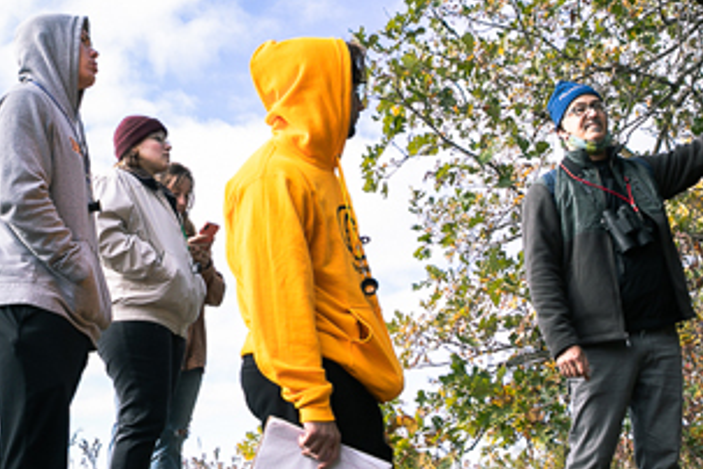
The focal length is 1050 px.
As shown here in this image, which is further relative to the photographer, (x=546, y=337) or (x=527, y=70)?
(x=527, y=70)

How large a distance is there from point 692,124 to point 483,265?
1418mm

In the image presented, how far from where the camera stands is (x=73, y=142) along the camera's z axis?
3.95 meters

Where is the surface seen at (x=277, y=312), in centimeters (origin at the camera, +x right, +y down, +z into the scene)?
(-23, 23, 313)

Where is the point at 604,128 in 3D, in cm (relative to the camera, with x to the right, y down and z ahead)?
(118, -49, 508)

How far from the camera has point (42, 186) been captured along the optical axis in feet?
11.9

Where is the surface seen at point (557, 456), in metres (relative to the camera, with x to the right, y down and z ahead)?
(1.42, 1.55, 7.46)

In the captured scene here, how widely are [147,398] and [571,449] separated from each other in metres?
2.03

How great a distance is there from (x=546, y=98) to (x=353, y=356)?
11.2ft

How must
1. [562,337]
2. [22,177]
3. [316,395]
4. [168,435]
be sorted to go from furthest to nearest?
[168,435]
[562,337]
[22,177]
[316,395]

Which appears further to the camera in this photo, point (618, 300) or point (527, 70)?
point (527, 70)

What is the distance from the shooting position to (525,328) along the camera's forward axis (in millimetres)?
6402

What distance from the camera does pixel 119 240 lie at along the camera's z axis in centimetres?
508

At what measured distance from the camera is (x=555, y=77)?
6.17 metres

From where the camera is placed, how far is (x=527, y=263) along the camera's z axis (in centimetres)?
497

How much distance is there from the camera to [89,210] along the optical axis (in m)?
4.00

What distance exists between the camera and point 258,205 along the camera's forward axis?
3284 millimetres

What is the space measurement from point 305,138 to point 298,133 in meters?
0.04

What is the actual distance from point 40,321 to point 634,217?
9.04ft

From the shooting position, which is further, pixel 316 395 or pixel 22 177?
pixel 22 177

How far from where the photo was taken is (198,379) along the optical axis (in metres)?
6.30

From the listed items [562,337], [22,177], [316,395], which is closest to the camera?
[316,395]

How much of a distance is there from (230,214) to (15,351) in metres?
0.90
